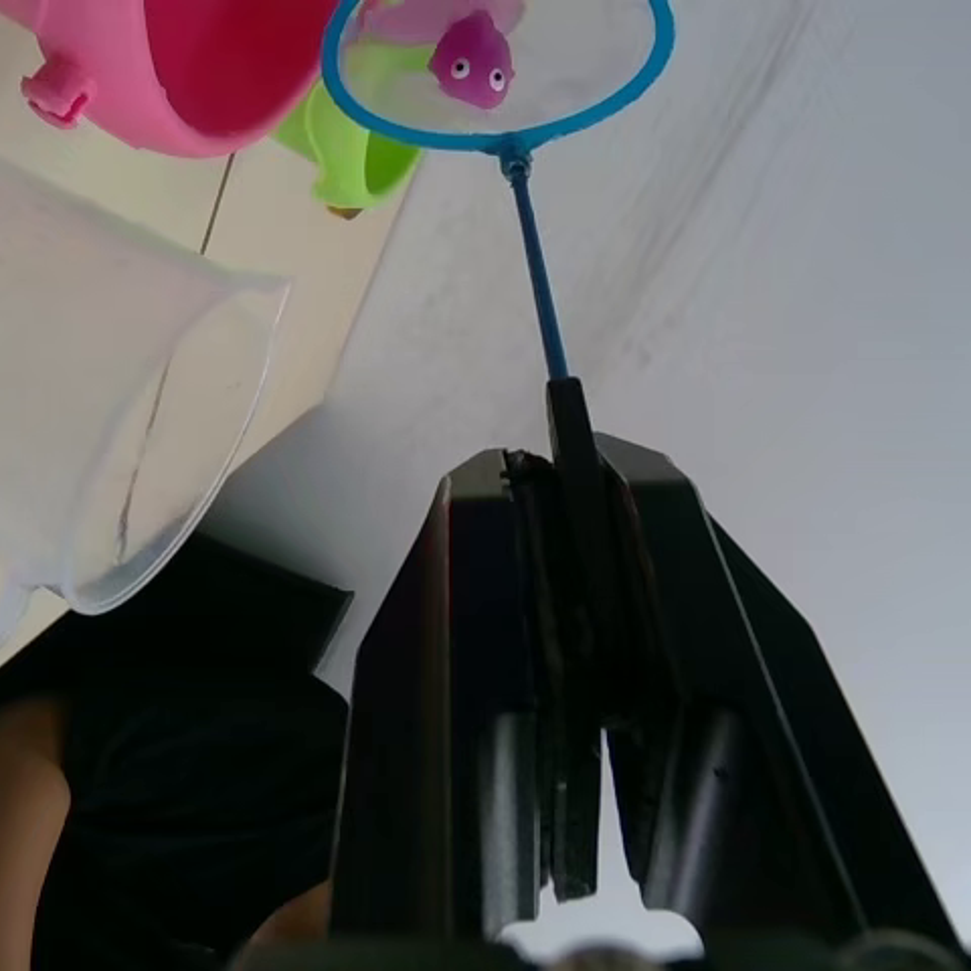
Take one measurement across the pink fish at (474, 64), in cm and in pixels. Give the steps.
True span ≈ 1.8 cm
Opposite edges: (441, 89), (506, 41)
Apparent span = √((506 - 441)² + (89 - 41)²) = 81 px
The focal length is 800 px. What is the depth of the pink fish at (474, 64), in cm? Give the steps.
Depth = focal length × true span / apparent span = 800 × 1.8 / 81 = 17.8 cm
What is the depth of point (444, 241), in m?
0.785
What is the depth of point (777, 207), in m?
0.714
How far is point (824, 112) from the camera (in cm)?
68.0
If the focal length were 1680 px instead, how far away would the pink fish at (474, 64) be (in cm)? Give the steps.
Depth = focal length × true span / apparent span = 1680 × 1.8 / 81 = 37.3 cm
